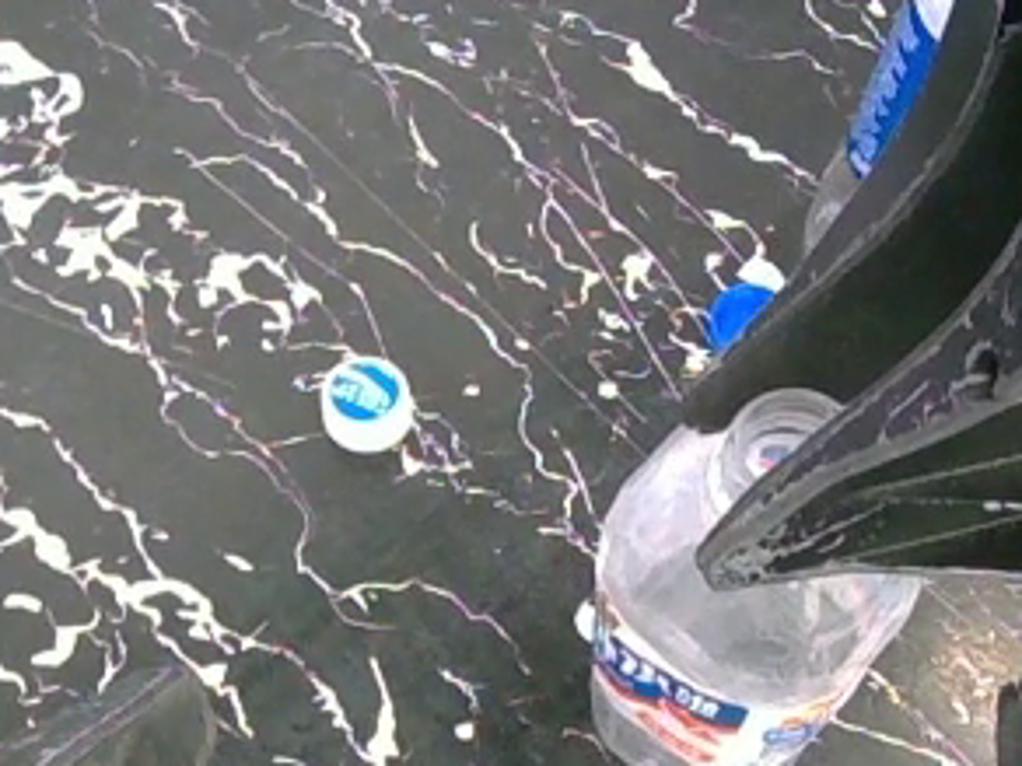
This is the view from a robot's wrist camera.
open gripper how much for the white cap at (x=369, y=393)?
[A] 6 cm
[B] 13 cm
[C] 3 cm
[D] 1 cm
[C] 3 cm
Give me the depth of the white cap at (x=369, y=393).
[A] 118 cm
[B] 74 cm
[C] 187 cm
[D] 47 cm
[D] 47 cm
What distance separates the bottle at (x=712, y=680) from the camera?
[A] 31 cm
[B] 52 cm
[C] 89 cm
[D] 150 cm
[A] 31 cm
